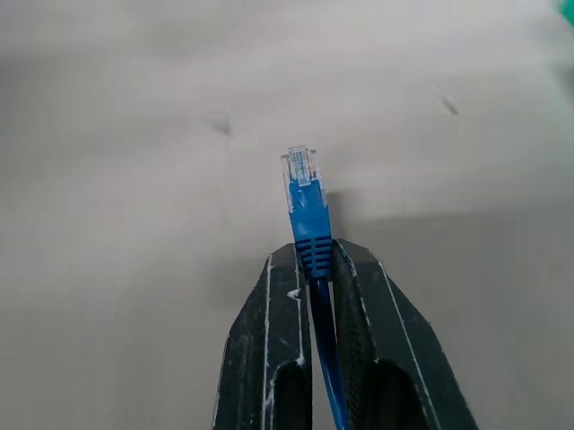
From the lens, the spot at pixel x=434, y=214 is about 11.2 centimetres away.
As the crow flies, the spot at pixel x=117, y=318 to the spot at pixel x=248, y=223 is 4.8 centimetres.
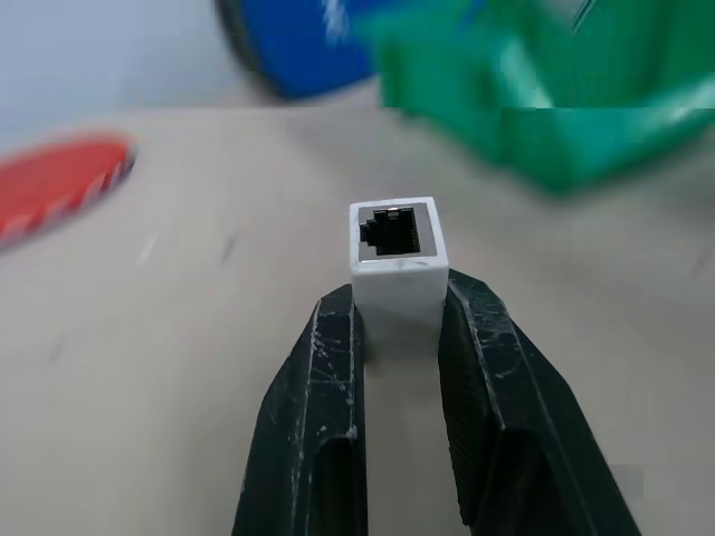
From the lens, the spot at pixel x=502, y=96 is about 19.4 centimetres away.
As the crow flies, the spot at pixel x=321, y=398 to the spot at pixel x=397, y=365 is 3.4 centimetres.
